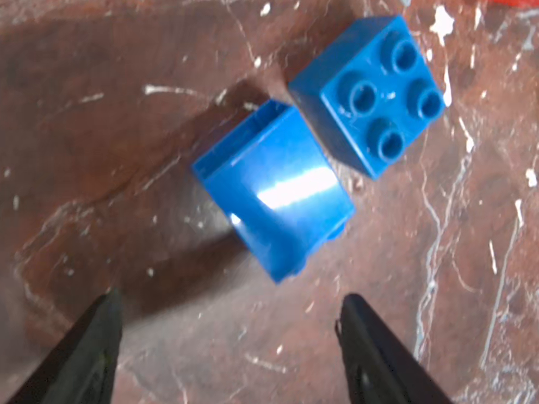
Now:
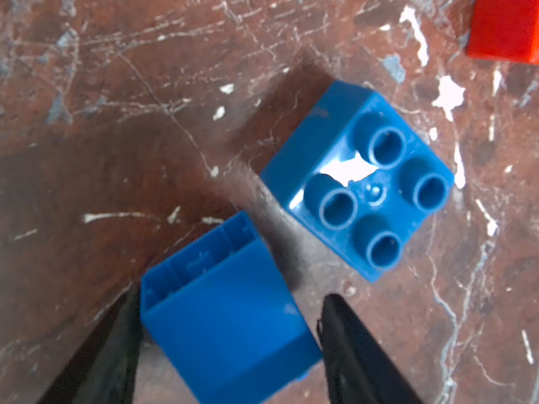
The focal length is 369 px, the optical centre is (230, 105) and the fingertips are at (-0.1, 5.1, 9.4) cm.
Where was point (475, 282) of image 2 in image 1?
[455, 192]
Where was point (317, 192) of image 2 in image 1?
[348, 83]
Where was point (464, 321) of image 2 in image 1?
[445, 227]
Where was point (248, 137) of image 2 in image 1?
[287, 35]
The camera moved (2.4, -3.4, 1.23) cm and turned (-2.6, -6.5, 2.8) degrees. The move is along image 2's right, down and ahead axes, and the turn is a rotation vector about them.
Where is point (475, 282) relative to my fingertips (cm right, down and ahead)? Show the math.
Match in image 1: (455, 192)
Lens distortion: small
Without the rotation = (455, 192) rotated by (2.6, 6.5, -2.8) degrees = (518, 168)
Disparity in y = 168 - 282 = -114 px
Pixels from centre = 168 - 105 = 63 px
Depth = (focal length · move down - pixels from centre · move ahead) / disparity = (369 · (-3.4) - 63 · 1.23) / (-114) = (-1254.6 - 77.49) / (-114) = -1332.09 / (-114) = 11.7 cm
Right of the camera ≈ 7.8 cm
Down from the camera ≈ 5.3 cm
From the fingertips = (right, down, depth) - fingertips = (7.8, 5.3, 11.7) - (-0.1, 5.1, 9.4) = (7.9, 0.2, 2.3) cm
Between the fingers? no
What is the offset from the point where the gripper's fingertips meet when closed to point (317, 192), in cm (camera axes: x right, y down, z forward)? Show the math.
Match in image 1: (348, 83)
Lens distortion: small
Without the rotation = (348, 83) rotated by (2.6, 6.5, -2.8) degrees = (395, 58)
Disparity in y = 58 - 192 = -134 px
Pixels from centre = 58 - 105 = -47 px
Depth = (focal length · move down - pixels from centre · move ahead) / disparity = (369 · (-3.4) - (-47) · 1.23) / (-134) = (-1254.6 - (-57.81)) / (-134) = -1196.79 / (-134) = 8.9 cm
Right of the camera = (x - centre x) · depth / focal length = (317 - 230) · 8.9 / 369 = 2.1 cm
Down from the camera = (y - centre y) · depth / focal length = (192 - 105) · 8.9 / 369 = 2.1 cm
From the fingertips = (right, down, depth) - fingertips = (2.1, 2.1, 8.9) - (-0.1, 5.1, 9.4) = (2.2, -3.0, -0.5) cm
Between the fingers? no
